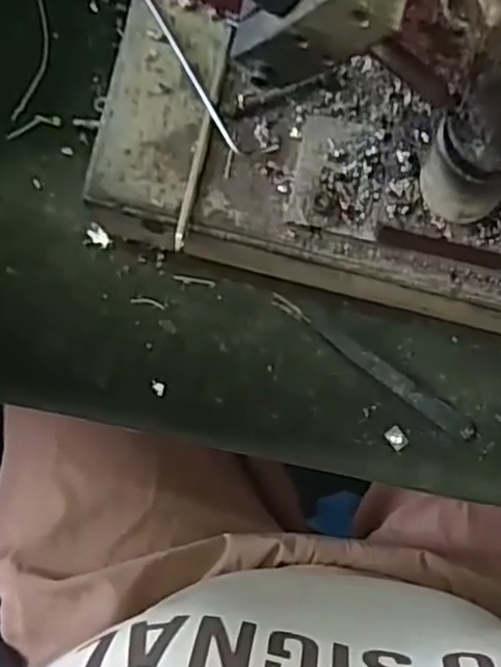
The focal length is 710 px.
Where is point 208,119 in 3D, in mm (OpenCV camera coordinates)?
(-15, -90, 334)

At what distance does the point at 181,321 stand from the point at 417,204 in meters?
0.14

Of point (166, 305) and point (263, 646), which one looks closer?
point (263, 646)

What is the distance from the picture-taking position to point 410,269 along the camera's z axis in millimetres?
319

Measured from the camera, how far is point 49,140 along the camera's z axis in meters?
0.39

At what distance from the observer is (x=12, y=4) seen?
0.40 meters

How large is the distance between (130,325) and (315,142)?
12.6 cm

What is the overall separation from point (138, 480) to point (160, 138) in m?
0.26

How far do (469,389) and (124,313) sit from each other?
178mm

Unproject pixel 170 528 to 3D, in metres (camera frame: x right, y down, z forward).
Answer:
(-0.055, 0.142, 0.508)

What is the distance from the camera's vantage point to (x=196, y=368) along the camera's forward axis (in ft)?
1.19

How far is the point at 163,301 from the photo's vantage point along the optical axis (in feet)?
1.21

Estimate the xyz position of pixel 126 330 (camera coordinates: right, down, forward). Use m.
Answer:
(-0.058, 0.002, 0.368)

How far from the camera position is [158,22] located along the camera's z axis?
1.122 ft

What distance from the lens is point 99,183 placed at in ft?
1.08

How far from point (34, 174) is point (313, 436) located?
7.39 inches

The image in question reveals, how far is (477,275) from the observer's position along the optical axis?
0.32 metres

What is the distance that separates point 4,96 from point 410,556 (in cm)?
37.6

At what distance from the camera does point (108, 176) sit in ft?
1.08

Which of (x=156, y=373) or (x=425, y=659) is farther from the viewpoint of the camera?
(x=156, y=373)

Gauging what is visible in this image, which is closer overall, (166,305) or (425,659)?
(425,659)
